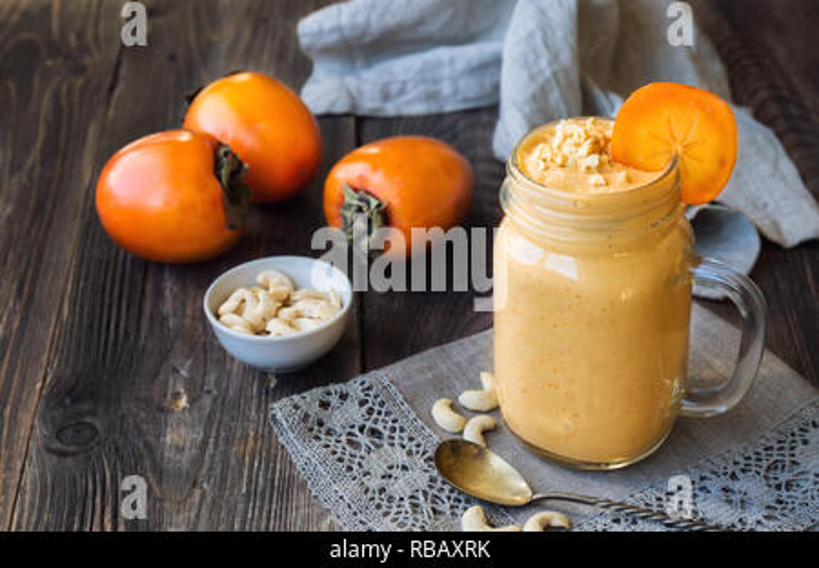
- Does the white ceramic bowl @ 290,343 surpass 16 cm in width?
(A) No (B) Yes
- (A)
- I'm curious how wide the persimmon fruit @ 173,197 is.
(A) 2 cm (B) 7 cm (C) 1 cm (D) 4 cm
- (B)
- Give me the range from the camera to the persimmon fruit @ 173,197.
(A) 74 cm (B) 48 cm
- (A)
